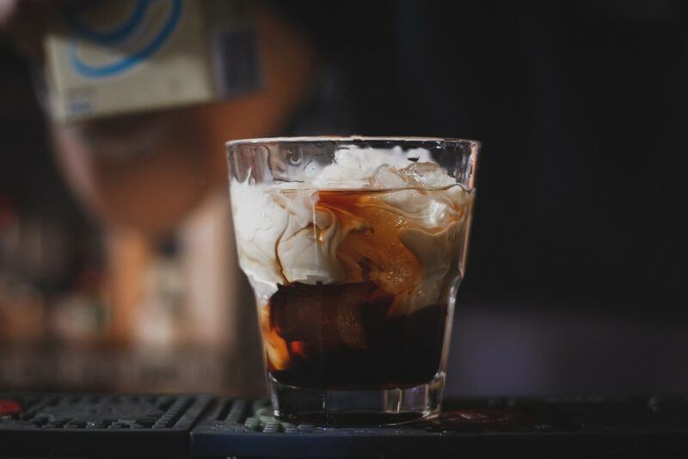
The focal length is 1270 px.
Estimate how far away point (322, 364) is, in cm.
45.5
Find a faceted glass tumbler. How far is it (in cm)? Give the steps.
Position in the image: (353, 268)
Edge pixels: (348, 139), (361, 423)
Size in the image = √((361 − 348)² + (423 − 139)²) = 284 px
Actual size ≈ 10.1 cm
Distance from the camera = focal length × actual size / size in the image = 1270 × 10.1 / 284 = 45.2 cm
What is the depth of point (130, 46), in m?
0.58
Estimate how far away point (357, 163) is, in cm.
44.3
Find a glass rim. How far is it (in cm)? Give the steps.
Position in the image: (348, 140)
Edge pixels: (224, 143), (477, 140)
Size in the image = √((477 − 224)² + (143 − 140)²) = 253 px
Actual size ≈ 9.2 cm
Distance from the camera = focal length × actual size / size in the image = 1270 × 9.2 / 253 = 46.2 cm
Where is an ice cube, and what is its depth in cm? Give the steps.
Position in the image: (426, 175)
Edge pixels: (399, 170), (456, 181)
Size in the image = √((456 − 399)² + (181 − 170)²) = 58 px
Actual size ≈ 2.0 cm
Distance from the camera = focal length × actual size / size in the image = 1270 × 2.0 / 58 = 43.8 cm
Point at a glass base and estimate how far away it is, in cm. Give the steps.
Position in the image: (357, 405)
Edge pixels: (273, 406), (441, 401)
Size in the image = √((441 − 273)² + (406 − 401)²) = 168 px
Actual size ≈ 6.0 cm
Distance from the camera = focal length × actual size / size in the image = 1270 × 6.0 / 168 = 45.4 cm
